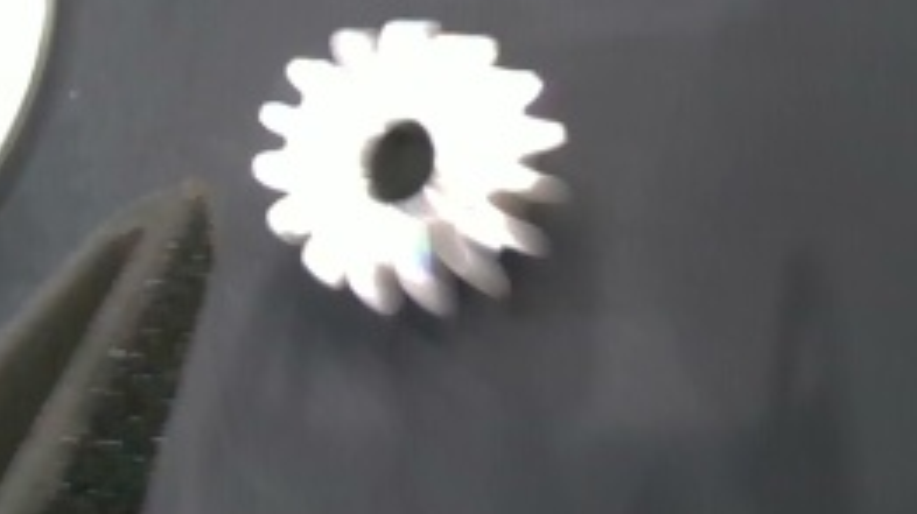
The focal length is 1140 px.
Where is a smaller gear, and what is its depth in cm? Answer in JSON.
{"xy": [404, 176], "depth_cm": 20.2}
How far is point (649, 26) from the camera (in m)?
0.22
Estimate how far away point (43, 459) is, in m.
0.09
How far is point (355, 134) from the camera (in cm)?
19.4
